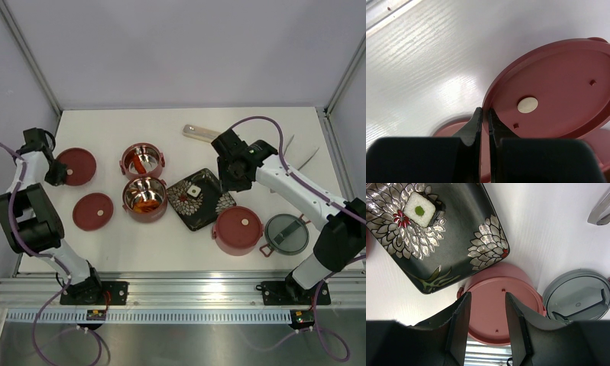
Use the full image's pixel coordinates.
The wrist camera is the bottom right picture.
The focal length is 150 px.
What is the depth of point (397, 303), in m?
0.329
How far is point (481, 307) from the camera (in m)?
0.257
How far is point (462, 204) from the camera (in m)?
0.237
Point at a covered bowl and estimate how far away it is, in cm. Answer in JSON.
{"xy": [488, 316], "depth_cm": 26.6}
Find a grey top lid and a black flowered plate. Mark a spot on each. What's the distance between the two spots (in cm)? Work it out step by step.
Grey top lid: at (578, 297), depth ~ 30.7 cm
Black flowered plate: at (461, 228), depth ~ 25.4 cm
Difference in the image plane ~ 26.3 cm
Depth difference = 30.7 - 25.4 = 5.3 cm
Distance = sqrt(difference in the image plane**2 + depth difference**2) = sqrt(26.3**2 + 5.3**2) = 26.8 cm
